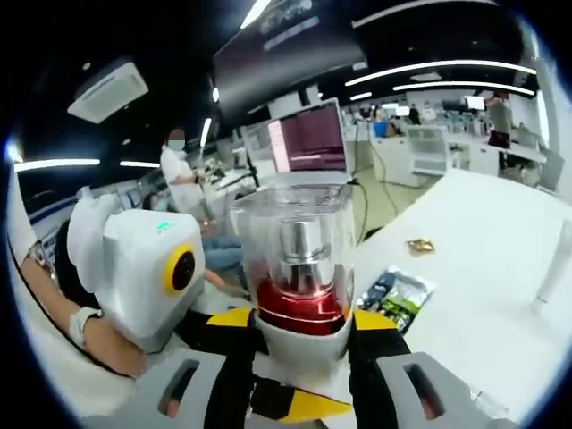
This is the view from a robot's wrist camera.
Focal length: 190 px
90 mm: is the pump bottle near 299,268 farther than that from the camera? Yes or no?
no
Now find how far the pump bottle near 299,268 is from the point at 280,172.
It's about 735 mm.
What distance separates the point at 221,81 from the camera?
Roughly 577 mm.
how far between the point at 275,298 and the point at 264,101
It comes to 637 mm.
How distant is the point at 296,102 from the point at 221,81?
The distance is about 3646 mm.
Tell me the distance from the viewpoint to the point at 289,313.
It's roughly 67 mm from the lens.
